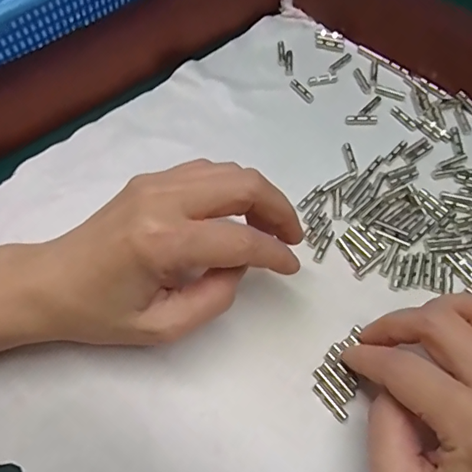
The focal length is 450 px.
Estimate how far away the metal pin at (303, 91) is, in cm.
30.4
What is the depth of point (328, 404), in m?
0.213
